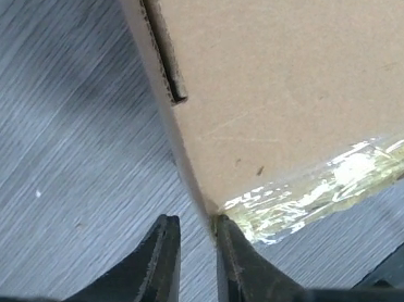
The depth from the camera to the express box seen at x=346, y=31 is 12 cm.
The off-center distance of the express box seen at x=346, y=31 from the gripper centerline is 4 cm right.
